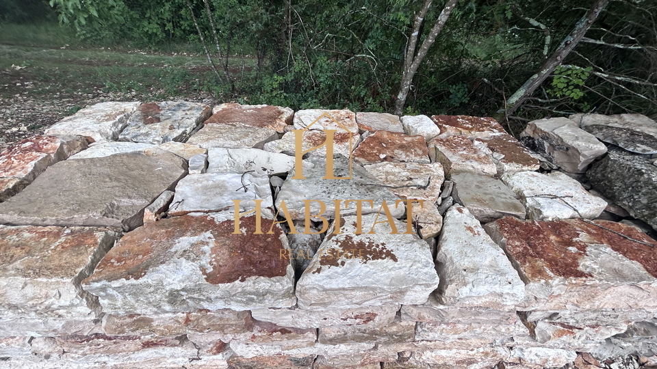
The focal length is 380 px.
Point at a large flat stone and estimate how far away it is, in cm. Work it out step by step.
Pixel: (194, 267)
Endpoints: (83, 281), (288, 263)
Apparent span = √((288 - 83)² + (281 - 263)²) = 206 px
Physical span ≈ 54.5 cm
Depth = focal length × physical span / apparent span = 380 × 54.5 / 206 = 100.5 cm
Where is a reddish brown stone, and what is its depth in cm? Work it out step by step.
Pixel: (252, 115)
Endpoints: (208, 118), (291, 117)
Apparent span = √((291 - 208)² + (118 - 117)²) = 83 px
Physical span ≈ 37.6 cm
Depth = focal length × physical span / apparent span = 380 × 37.6 / 83 = 172.1 cm
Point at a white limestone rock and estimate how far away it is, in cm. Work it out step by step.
Pixel: (367, 267)
Endpoints: (299, 279), (430, 257)
Apparent span = √((430 - 299)² + (279 - 257)²) = 133 px
Physical span ≈ 36.0 cm
Depth = focal length × physical span / apparent span = 380 × 36.0 / 133 = 102.9 cm
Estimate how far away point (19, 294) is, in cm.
94.6
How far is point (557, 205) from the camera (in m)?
1.249
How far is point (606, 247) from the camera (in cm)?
109.9
